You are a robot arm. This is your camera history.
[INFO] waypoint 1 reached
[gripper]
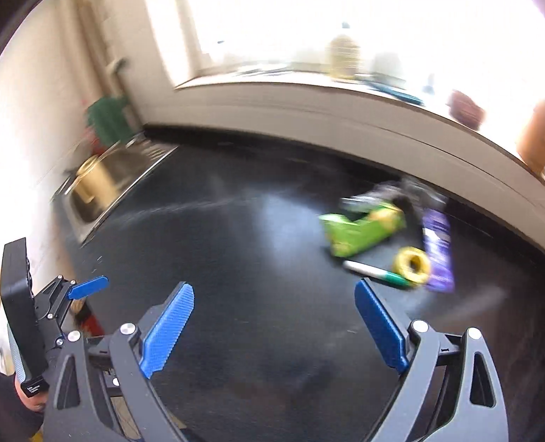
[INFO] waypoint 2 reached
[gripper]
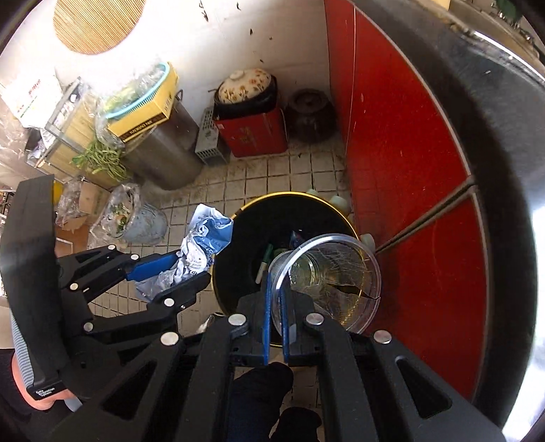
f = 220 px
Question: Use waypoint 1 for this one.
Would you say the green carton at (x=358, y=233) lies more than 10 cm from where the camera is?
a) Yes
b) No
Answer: a) Yes

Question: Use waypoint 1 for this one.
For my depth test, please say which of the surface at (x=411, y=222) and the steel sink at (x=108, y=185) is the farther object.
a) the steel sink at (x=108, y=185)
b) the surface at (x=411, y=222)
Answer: a) the steel sink at (x=108, y=185)

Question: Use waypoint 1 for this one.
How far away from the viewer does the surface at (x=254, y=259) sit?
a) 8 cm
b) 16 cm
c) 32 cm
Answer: c) 32 cm

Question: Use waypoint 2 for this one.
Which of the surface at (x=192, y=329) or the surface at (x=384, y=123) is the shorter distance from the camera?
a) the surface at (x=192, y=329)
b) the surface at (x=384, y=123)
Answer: b) the surface at (x=384, y=123)

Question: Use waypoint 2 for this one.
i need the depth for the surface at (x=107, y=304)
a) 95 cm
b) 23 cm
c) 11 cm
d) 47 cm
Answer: a) 95 cm

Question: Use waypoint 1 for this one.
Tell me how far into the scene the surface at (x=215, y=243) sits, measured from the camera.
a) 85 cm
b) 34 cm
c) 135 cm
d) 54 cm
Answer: b) 34 cm

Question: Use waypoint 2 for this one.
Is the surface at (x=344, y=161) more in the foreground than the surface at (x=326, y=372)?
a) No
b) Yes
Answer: a) No

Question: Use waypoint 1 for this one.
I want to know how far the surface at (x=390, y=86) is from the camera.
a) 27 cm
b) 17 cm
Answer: a) 27 cm

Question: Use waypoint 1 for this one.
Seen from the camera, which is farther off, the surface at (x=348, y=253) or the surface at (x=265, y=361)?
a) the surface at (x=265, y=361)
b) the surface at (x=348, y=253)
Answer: b) the surface at (x=348, y=253)

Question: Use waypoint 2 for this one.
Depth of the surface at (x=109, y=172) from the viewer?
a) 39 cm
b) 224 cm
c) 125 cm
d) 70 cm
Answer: d) 70 cm

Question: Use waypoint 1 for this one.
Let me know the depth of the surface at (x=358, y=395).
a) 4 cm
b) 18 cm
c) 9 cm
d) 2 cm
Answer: b) 18 cm

